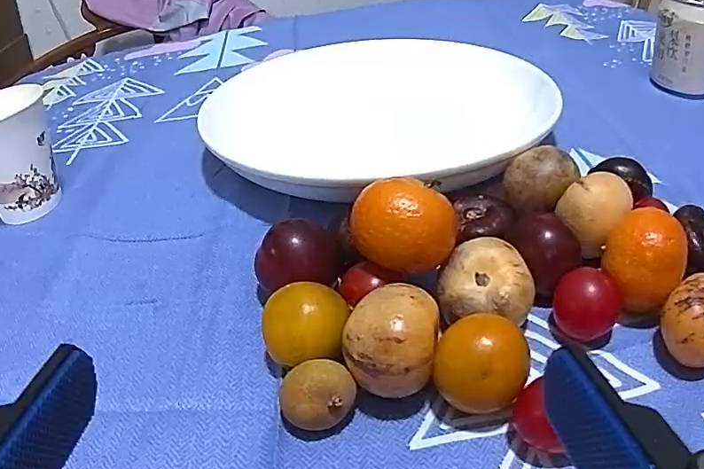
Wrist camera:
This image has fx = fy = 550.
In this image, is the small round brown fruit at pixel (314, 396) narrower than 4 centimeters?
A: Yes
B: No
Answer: A
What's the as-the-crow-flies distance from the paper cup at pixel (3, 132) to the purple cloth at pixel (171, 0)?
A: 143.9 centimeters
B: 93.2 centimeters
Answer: B
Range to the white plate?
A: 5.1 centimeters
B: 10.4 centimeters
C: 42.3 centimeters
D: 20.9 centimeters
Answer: C
